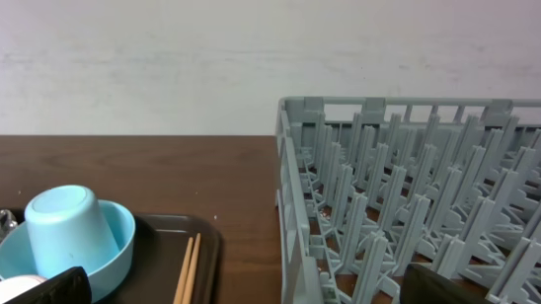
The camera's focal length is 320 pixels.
Query: Of right or left, which half of the picture contains the light-blue cup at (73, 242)?
Result: left
Query: Hooking the blue bowl at (14, 261) and towing it leftward across the picture would take it which way, away from the centre or toward the centre?
Result: away from the centre
Query: Seen from the wrist camera, if the gripper carried a box over to the light-blue cup, which way would the gripper move, right or left?
Result: left
Query: If the blue bowl at (14, 261) slid sideways at a constant speed, which way, left or right, would get it out of the photo sooner?
Result: left
